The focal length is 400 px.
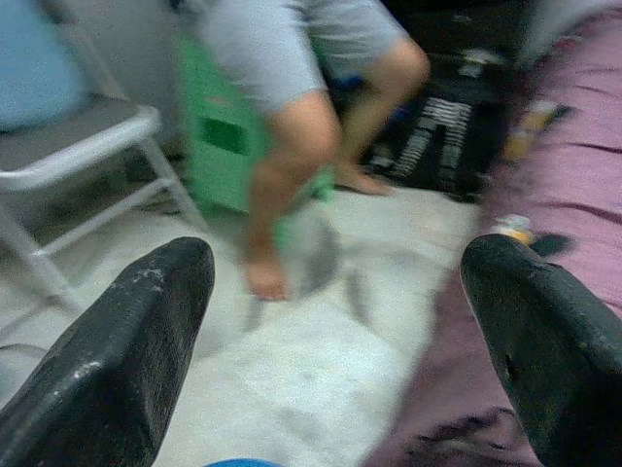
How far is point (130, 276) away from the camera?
0.071 m

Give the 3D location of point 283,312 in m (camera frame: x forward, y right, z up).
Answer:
(0.977, -0.073, -0.195)

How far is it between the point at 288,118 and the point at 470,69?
0.670 metres

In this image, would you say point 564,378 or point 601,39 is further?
point 601,39

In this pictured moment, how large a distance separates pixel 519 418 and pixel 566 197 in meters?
0.618

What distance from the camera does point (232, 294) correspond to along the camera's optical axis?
101.8 centimetres

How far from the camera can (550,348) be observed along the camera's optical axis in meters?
0.066

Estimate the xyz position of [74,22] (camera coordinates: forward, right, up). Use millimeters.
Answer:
(998, -602, 532)

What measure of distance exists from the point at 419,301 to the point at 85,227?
852mm

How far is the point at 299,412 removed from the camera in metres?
0.810

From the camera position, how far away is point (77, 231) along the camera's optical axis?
963 millimetres

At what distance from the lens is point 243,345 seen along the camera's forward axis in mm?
914

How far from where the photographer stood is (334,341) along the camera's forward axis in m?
0.920

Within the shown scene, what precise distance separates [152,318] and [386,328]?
0.927 metres

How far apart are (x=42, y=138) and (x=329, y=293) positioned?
0.754m

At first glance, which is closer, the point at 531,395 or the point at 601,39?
the point at 531,395

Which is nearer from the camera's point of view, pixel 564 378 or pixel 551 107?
pixel 564 378

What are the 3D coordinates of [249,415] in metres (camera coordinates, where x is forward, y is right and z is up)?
(0.803, -0.129, -0.371)

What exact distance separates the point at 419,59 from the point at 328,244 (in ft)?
1.769

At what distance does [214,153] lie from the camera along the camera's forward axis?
3.468ft

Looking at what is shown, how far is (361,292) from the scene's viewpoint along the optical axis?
102.3cm

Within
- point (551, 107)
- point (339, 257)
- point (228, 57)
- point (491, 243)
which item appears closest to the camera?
point (491, 243)

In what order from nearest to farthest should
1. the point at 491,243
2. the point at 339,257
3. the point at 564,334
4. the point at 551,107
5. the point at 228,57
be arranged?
the point at 564,334 → the point at 491,243 → the point at 228,57 → the point at 551,107 → the point at 339,257
